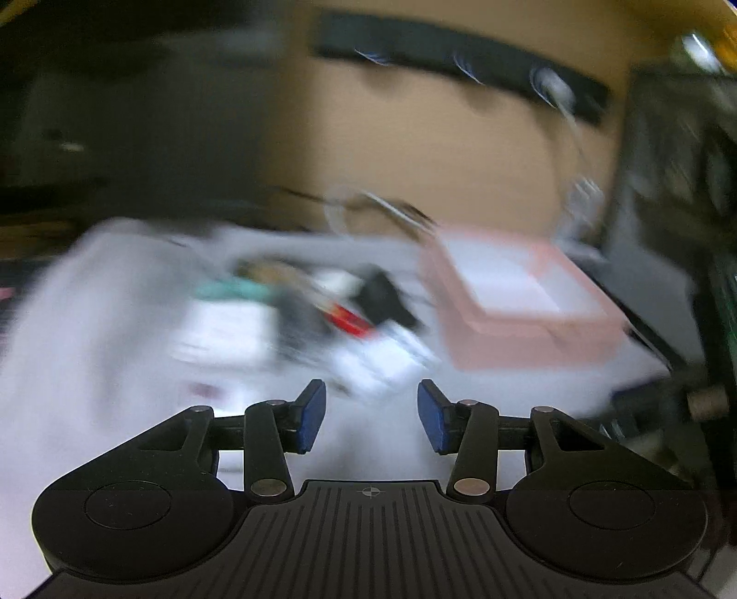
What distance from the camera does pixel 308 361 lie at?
0.284 metres

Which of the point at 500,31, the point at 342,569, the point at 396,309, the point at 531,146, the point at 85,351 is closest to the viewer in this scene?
the point at 342,569

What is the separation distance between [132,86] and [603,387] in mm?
626

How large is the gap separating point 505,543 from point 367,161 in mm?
507

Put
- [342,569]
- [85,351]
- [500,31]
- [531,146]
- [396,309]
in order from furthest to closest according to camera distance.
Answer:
[531,146]
[500,31]
[396,309]
[85,351]
[342,569]

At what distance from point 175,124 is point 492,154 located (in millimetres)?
453

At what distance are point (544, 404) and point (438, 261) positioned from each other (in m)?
0.195

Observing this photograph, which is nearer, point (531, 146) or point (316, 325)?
point (316, 325)

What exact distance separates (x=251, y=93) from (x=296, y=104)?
0.142 m

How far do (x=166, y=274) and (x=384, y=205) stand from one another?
1.080 feet

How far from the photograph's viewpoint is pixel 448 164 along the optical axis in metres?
0.492

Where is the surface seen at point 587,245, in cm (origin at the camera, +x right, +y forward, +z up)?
(38.6, 52.4, 10.8)

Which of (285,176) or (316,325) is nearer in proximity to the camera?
(316,325)

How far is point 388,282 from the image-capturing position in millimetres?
342

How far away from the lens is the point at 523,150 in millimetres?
483

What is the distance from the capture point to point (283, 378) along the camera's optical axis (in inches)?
10.27

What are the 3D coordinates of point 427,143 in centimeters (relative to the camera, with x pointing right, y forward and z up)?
(8.3, 47.4, 24.3)

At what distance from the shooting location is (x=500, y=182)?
20.03 inches

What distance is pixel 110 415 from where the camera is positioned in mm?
185

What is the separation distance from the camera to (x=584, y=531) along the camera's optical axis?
0.041m

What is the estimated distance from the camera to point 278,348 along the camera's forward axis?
0.285 metres

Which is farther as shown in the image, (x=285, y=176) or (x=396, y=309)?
(x=285, y=176)

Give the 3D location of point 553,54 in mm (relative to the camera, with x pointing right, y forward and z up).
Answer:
(299, 393, 413)
